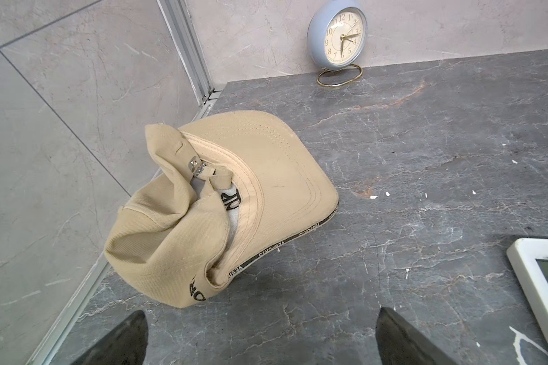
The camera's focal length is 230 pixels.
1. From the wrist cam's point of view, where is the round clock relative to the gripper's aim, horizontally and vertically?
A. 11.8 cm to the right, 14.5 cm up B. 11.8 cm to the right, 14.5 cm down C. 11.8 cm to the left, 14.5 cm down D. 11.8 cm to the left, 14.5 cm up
A
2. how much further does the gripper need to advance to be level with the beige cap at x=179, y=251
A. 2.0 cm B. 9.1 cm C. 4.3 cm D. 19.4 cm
B
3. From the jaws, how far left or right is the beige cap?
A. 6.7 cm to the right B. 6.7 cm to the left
B
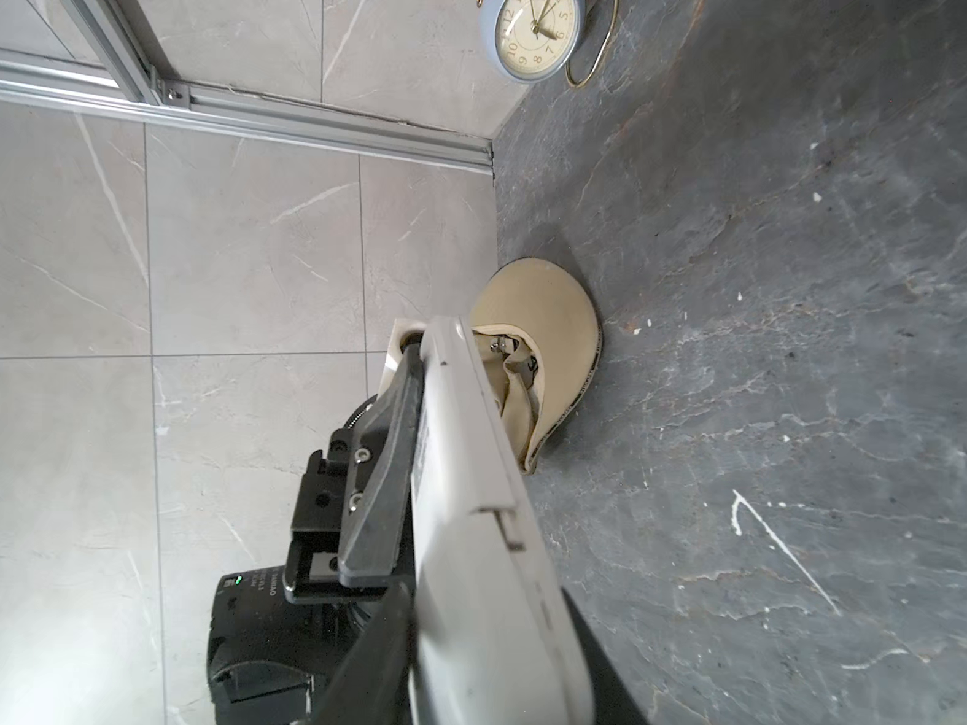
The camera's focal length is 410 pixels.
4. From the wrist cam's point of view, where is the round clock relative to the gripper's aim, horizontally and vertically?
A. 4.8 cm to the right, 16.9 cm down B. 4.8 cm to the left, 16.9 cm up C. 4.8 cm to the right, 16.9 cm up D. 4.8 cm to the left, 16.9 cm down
C
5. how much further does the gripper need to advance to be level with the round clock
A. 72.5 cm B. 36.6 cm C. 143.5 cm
B
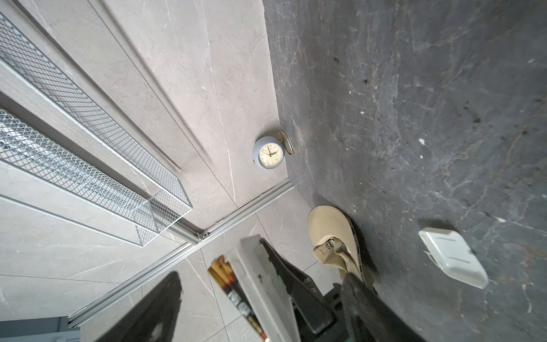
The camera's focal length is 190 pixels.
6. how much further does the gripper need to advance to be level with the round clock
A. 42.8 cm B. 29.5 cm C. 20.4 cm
A
